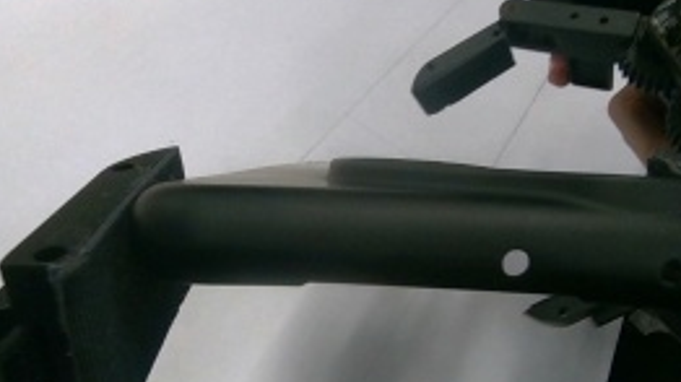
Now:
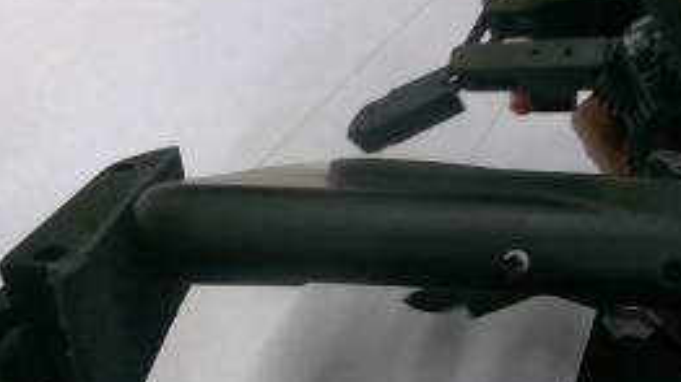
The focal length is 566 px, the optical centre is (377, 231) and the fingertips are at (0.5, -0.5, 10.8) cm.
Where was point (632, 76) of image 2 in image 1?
[665, 51]
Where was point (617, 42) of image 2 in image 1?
[646, 22]
